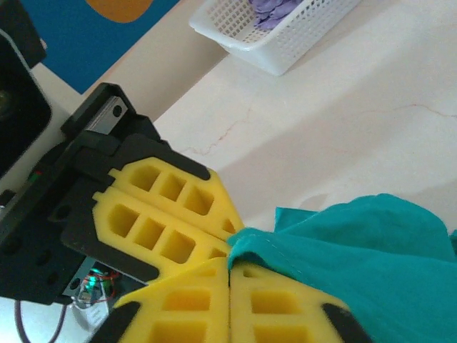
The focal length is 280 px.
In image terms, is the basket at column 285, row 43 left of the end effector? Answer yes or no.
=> No
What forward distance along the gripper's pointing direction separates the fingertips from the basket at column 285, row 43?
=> 42.3 cm along the approach axis.
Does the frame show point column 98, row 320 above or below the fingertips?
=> Point column 98, row 320 appears below the fingertips in the frame.
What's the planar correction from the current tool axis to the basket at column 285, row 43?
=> You'd move 8.8 cm right and 5.5 cm up.
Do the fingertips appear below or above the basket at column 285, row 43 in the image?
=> In the image, the fingertips are below the basket at column 285, row 43.
